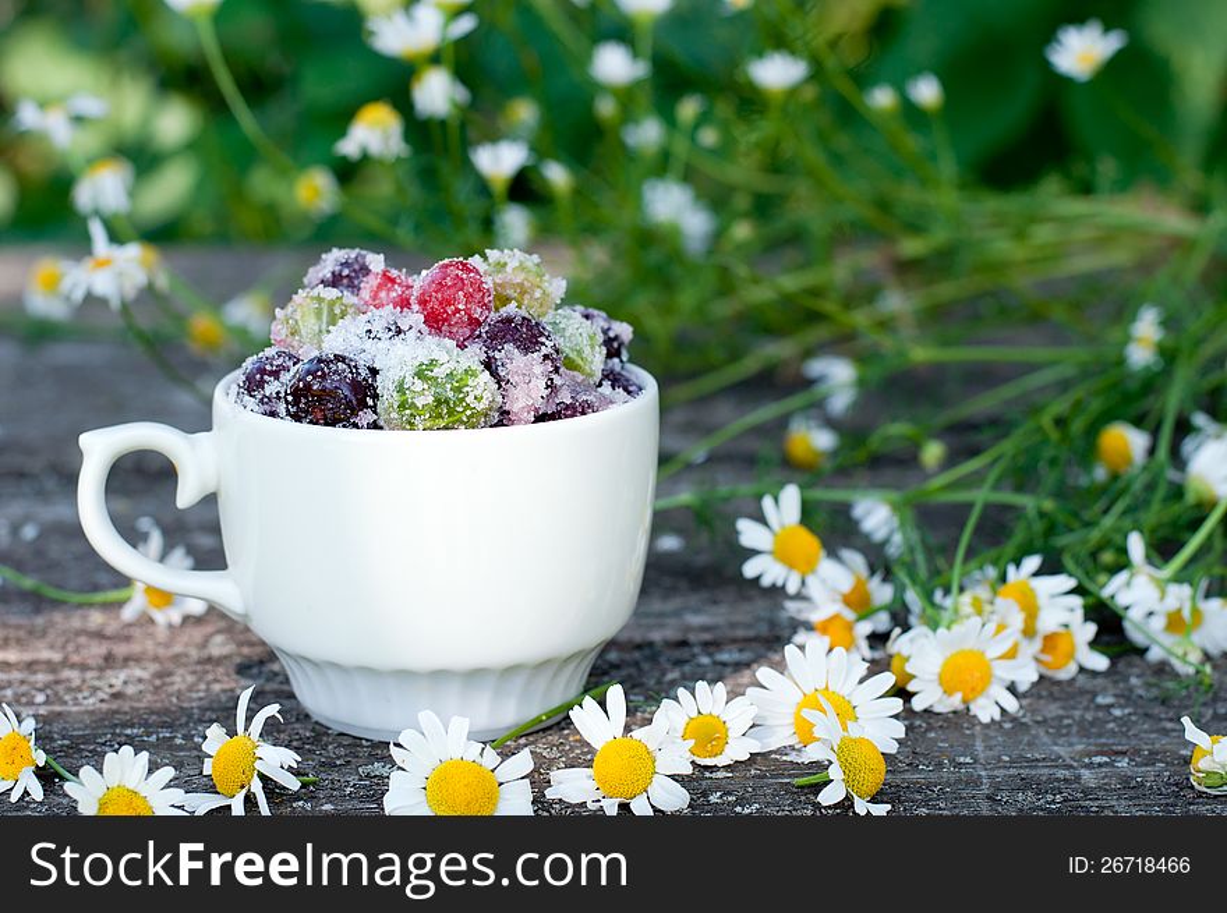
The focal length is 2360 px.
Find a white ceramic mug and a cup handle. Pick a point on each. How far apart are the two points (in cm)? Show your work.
White ceramic mug: at (409, 552), depth ≈ 35.2 cm
Cup handle: at (187, 494), depth ≈ 37.1 cm
Gap across the image ≈ 3.8 cm
Depth gap = 37.1 − 35.2 = 1.9 cm
Total distance = √(gap across the image² + depth gap²) = √(3.8² + 1.9²) = 4.2 cm
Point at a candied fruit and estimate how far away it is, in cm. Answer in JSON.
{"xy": [520, 282], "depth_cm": 36.6}
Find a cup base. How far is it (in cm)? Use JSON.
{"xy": [434, 692], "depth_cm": 36.8}
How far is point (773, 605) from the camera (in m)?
0.444
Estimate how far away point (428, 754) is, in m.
0.352
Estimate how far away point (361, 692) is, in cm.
37.1
